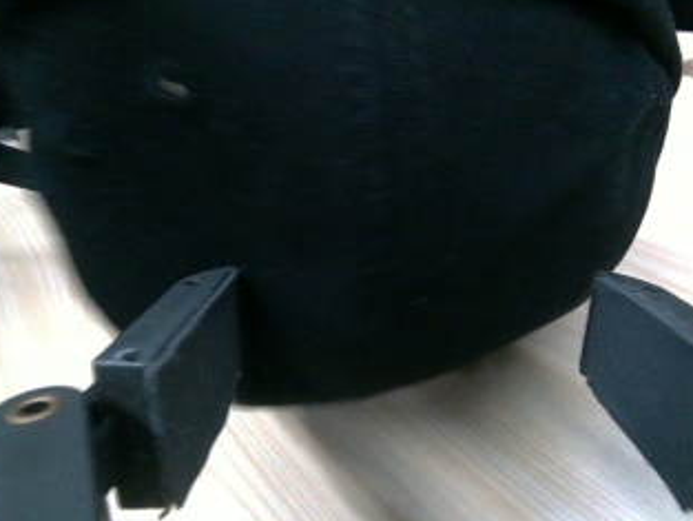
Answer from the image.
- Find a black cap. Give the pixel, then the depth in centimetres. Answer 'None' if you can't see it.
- column 361, row 174, 10.2 cm
